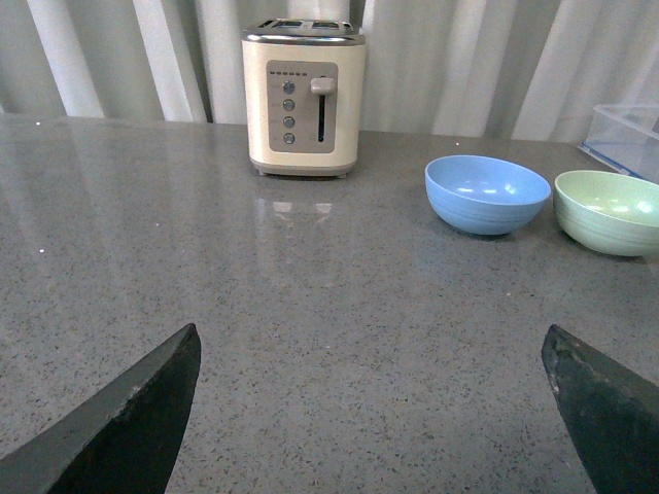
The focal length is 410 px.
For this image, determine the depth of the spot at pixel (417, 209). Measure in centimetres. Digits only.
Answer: 50.5
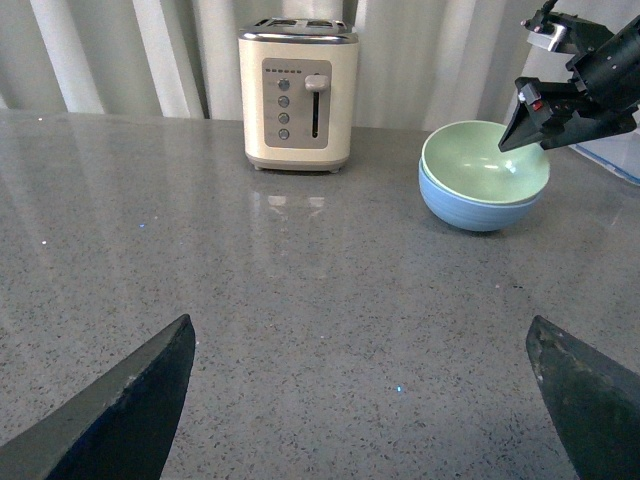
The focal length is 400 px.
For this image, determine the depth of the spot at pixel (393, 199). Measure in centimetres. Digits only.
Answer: 51.5
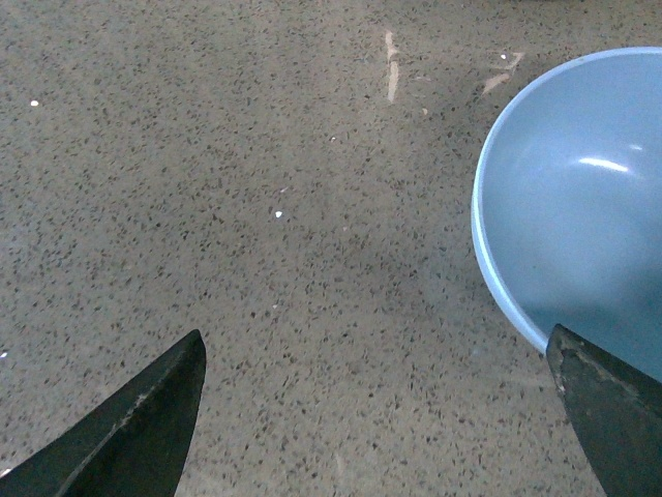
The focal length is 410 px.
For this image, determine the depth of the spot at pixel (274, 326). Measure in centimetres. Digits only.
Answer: 19.2
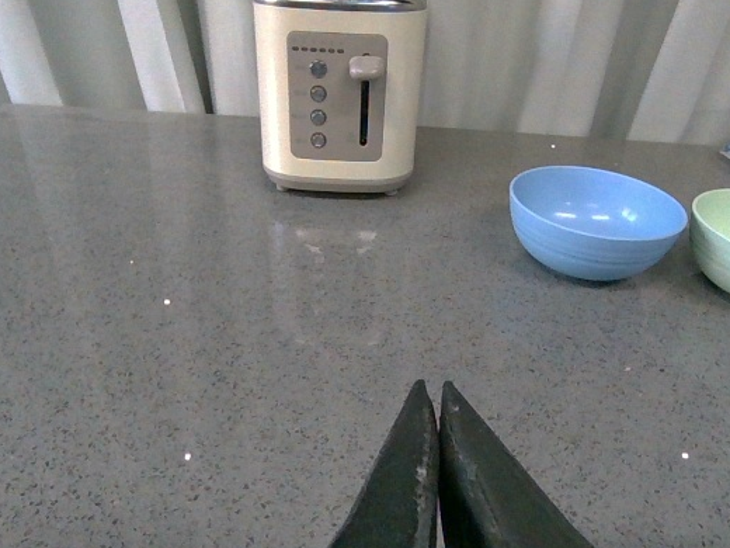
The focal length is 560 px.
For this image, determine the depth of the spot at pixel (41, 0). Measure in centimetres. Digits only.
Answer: 72.7
